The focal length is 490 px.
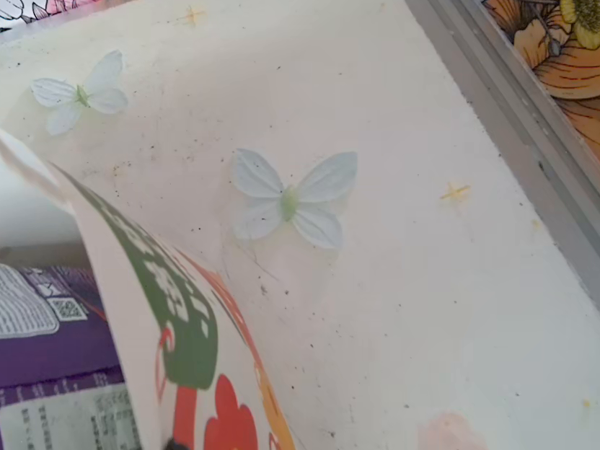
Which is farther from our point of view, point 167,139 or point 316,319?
point 167,139

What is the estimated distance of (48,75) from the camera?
481mm

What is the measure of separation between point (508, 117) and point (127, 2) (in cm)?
40.6

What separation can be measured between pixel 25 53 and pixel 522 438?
55.9 cm

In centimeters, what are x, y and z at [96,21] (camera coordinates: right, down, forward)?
(-23.6, -22.3, 51.7)

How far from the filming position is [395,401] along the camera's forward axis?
36.7cm

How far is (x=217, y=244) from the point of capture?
16.08 inches

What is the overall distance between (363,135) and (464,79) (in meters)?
0.12

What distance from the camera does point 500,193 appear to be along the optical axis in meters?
0.44

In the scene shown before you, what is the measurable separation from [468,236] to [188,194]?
8.78 inches

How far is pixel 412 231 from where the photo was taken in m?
0.42

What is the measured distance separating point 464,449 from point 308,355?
0.345ft

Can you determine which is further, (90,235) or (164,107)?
(164,107)

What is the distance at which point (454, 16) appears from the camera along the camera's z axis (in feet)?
1.81

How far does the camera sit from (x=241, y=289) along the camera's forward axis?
0.40m

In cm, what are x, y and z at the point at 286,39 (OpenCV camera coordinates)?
(-1.7, -18.0, 50.9)

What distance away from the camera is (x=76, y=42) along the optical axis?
503mm

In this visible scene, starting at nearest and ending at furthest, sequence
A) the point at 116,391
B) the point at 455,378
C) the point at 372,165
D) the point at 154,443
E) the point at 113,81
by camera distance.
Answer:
the point at 154,443, the point at 116,391, the point at 455,378, the point at 372,165, the point at 113,81

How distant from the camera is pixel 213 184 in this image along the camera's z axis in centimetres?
43.2

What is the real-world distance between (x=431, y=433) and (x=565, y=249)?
0.16 meters

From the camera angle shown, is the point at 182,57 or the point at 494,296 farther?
the point at 182,57

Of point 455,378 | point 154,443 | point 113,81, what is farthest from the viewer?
point 113,81

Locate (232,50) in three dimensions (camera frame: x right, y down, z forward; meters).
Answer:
(-0.072, -0.170, 0.500)
